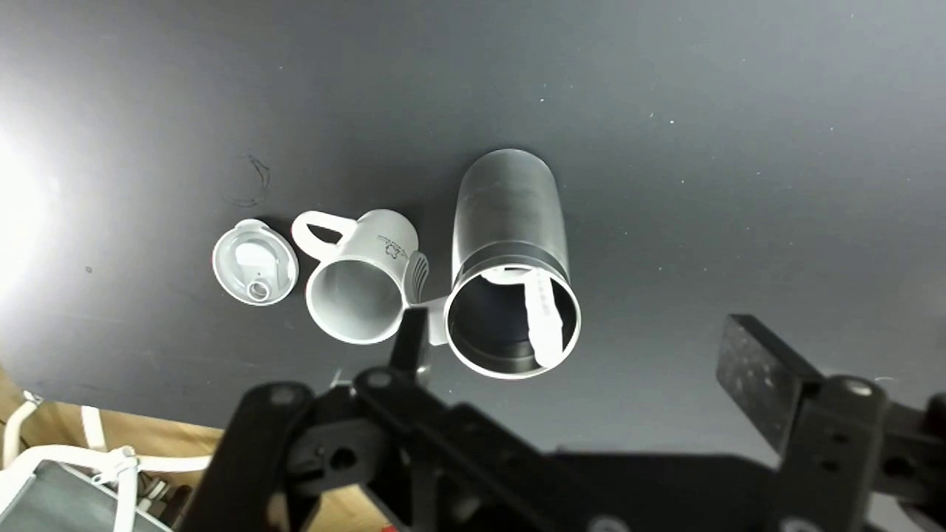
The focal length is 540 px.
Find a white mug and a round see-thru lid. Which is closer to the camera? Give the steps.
White mug: at (352, 301), depth ≈ 49.9 cm
Round see-thru lid: at (254, 256), depth ≈ 56.3 cm
Compare the depths: 49.9 < 56.3
Answer: white mug
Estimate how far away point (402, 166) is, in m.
0.526
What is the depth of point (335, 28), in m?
0.472
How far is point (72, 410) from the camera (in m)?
1.655
